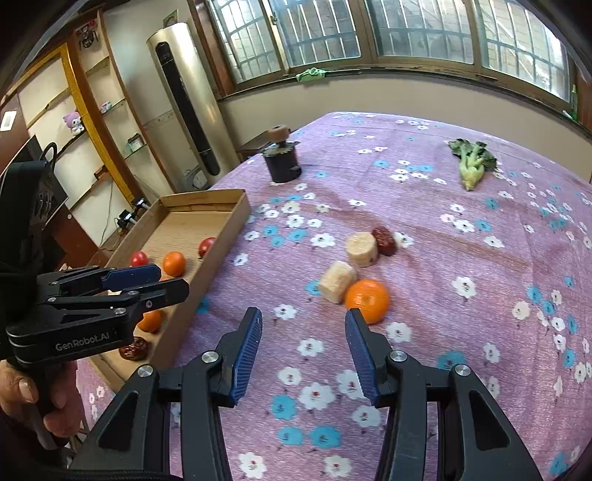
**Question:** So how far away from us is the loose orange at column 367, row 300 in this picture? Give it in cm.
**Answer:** approximately 17.0 cm

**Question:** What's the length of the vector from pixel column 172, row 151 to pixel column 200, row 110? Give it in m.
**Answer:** approximately 0.532 m

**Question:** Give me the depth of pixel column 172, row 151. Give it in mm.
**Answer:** approximately 1716 mm

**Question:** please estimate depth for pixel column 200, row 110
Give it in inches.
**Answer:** approximately 55.7 in

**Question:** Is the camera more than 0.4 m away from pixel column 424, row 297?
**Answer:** no

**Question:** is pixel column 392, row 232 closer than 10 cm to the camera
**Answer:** no

